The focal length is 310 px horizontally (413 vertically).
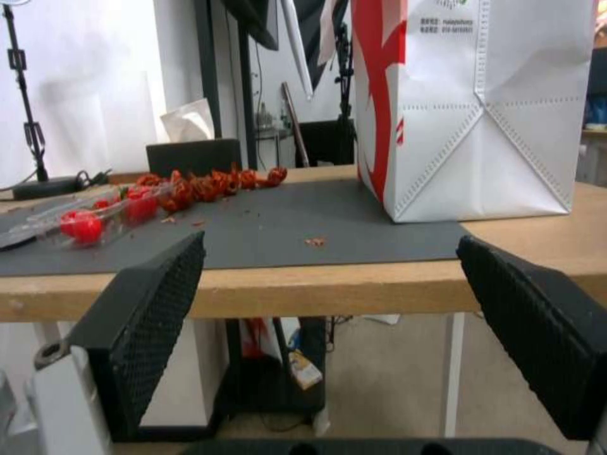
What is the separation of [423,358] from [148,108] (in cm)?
140.3

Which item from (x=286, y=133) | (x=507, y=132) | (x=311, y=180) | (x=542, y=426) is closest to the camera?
(x=507, y=132)

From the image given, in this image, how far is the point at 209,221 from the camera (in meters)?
0.42

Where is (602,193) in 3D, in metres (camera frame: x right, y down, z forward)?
(0.391, -0.034, 0.397)

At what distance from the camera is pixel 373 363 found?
4.822ft

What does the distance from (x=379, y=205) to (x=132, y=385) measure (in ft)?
1.25

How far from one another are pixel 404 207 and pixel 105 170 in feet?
3.11

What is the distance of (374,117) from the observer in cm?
39.9

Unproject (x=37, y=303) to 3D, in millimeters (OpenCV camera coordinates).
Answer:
(-235, 49, 265)

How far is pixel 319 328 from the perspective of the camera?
5.124ft

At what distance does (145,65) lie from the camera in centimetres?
87.0

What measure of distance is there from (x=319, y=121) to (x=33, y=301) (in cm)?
274.7

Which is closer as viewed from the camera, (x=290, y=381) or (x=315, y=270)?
(x=315, y=270)

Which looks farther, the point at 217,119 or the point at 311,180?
the point at 217,119

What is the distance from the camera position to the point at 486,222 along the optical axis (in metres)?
0.34

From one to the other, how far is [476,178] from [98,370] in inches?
14.17

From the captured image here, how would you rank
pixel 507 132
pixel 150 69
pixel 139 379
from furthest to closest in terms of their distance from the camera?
pixel 150 69
pixel 507 132
pixel 139 379

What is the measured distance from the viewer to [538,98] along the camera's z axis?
0.32 meters

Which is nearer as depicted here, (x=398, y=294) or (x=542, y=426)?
(x=398, y=294)

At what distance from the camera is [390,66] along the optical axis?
0.34 meters

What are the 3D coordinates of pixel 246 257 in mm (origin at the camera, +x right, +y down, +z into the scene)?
(-57, 21, 295)

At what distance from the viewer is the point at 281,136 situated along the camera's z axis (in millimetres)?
2199

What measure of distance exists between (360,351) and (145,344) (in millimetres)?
1576
